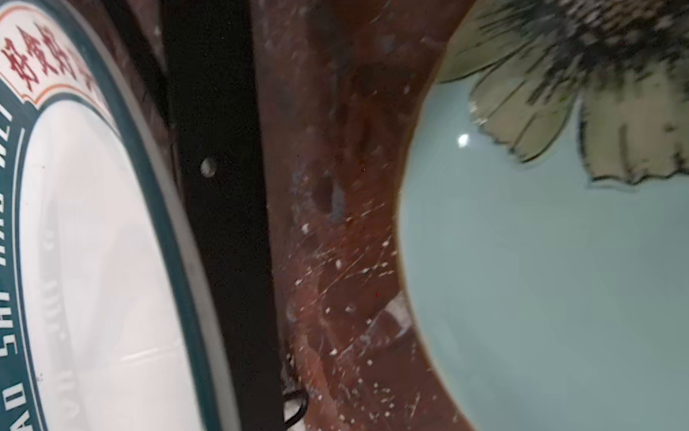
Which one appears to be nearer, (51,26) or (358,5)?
(51,26)

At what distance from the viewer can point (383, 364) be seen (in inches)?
9.91

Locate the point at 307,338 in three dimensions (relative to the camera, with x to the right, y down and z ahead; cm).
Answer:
(-2.2, 6.3, 27.9)

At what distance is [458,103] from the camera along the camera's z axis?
7.42 inches

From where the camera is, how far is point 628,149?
0.17m

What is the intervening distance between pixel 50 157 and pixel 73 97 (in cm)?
3.6

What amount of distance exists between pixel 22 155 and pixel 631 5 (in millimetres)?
194

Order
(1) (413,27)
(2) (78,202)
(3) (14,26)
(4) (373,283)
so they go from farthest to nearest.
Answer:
(4) (373,283) > (1) (413,27) > (2) (78,202) > (3) (14,26)

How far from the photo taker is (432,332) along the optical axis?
20.7cm

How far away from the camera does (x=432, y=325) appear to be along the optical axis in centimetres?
20.6

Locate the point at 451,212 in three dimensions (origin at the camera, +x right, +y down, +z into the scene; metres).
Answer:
(0.036, -0.001, 0.200)

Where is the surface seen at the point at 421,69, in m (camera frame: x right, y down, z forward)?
(0.027, -0.053, 0.213)

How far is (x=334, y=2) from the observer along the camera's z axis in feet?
0.75

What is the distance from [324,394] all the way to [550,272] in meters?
0.14

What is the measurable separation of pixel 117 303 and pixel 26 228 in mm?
67

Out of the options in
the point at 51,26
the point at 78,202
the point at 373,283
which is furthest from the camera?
the point at 373,283

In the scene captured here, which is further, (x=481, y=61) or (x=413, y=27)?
(x=413, y=27)

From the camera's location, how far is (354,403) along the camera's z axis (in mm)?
268

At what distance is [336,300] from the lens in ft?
0.86

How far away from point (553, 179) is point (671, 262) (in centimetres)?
3.8

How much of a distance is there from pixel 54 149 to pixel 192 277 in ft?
0.37

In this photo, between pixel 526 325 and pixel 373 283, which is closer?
pixel 526 325

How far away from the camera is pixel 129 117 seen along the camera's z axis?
0.08 metres
